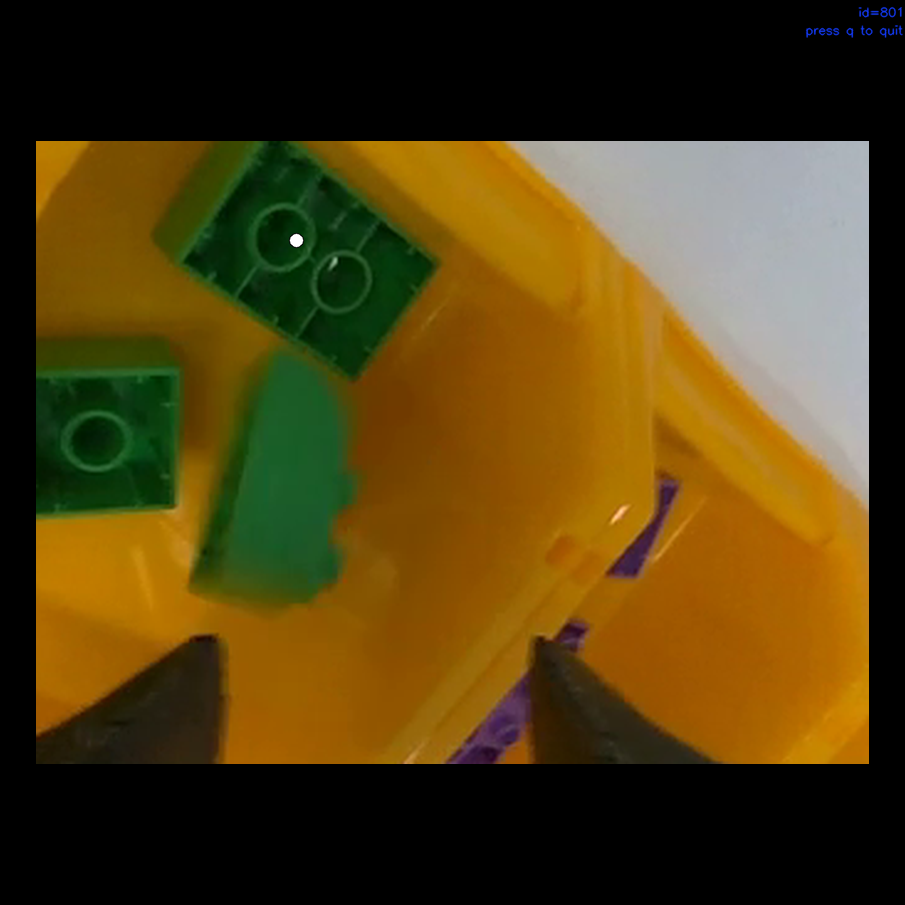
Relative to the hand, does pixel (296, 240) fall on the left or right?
left
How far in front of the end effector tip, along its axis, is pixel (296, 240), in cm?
approx. 8.4 centimetres
